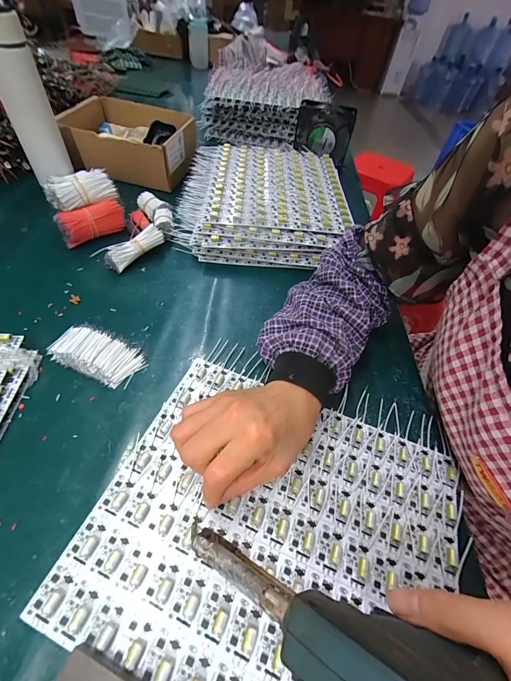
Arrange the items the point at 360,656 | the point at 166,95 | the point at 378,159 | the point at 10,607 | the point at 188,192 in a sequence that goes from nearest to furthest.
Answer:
the point at 360,656, the point at 10,607, the point at 188,192, the point at 166,95, the point at 378,159

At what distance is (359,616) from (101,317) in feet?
1.238

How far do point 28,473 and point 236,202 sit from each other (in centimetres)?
43.1

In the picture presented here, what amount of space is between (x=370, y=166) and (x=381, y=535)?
4.901ft

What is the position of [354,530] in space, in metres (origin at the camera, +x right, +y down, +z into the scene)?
(0.084, 0.161, 0.252)

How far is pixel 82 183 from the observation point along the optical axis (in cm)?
45.2

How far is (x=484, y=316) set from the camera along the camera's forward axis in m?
0.225

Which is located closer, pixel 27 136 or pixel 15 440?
pixel 15 440

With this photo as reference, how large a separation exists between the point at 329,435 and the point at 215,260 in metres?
0.310

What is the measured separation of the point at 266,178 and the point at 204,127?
1.221 feet

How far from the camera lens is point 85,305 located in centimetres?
39.0

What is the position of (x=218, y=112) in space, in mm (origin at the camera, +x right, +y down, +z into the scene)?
(-89, -553, 722)

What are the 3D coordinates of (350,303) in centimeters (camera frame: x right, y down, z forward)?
(10.7, -4.2, 33.5)

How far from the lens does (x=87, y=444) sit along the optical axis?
10.97 inches

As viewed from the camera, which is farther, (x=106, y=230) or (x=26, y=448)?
(x=106, y=230)

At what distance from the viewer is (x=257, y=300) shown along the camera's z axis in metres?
0.422

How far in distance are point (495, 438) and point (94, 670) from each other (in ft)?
0.988

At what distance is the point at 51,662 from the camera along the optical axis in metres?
0.191

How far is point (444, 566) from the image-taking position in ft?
0.791

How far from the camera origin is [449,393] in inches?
10.16

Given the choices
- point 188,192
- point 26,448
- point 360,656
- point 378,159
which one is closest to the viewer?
point 360,656

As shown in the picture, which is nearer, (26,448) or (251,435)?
(251,435)

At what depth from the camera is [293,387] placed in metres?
0.267
